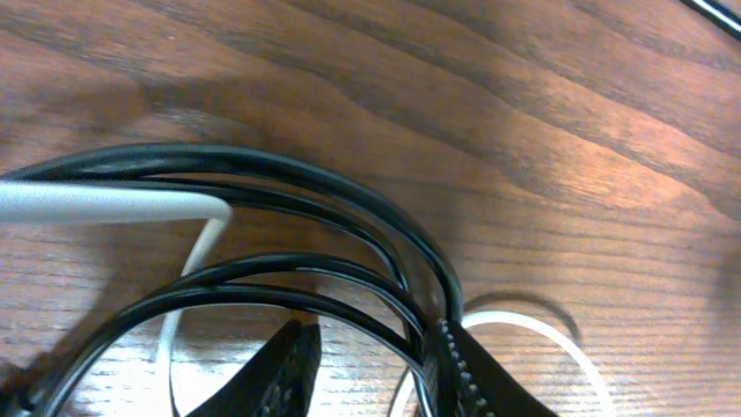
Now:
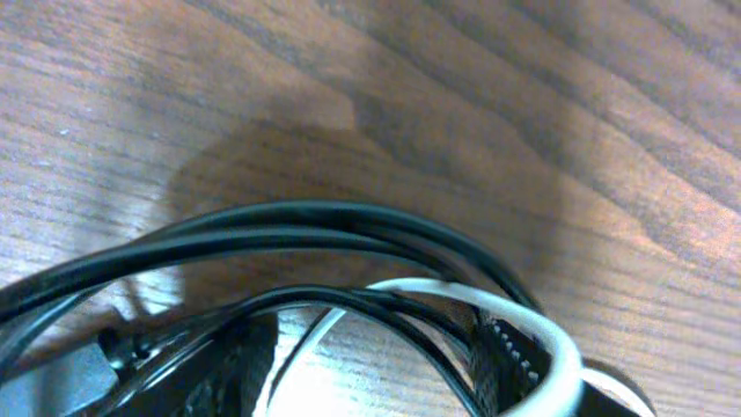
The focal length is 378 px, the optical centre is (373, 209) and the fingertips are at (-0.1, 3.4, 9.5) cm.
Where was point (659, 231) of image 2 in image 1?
[522, 175]
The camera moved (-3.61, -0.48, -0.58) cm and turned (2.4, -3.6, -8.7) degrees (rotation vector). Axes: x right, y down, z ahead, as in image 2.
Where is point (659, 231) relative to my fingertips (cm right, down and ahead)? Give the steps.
In image 1: (522, 175)
Lens distortion: small
With the camera's turn undone = (522, 175) rotated by (-2.4, 3.6, 8.7) degrees = (552, 215)
Disparity in x = 552 - 659 = -107 px
Pixels from centre = 552 - 373 = 179 px
Depth = (focal length · move right - pixels from centre · move ahead) / disparity = (378 · (-3.61) - 179 · (-0.58)) / (-107) = (-1364.58 - (-103.82)) / (-107) = -1260.76 / (-107) = 11.8 cm
Right of the camera ≈ 9.1 cm
Down from the camera ≈ 0.7 cm
From the fingertips = (right, down, depth) - fingertips = (9.1, 0.7, 11.8) - (-0.1, 3.4, 9.5) = (9.2, -2.7, 2.3) cm
Between the fingers? no
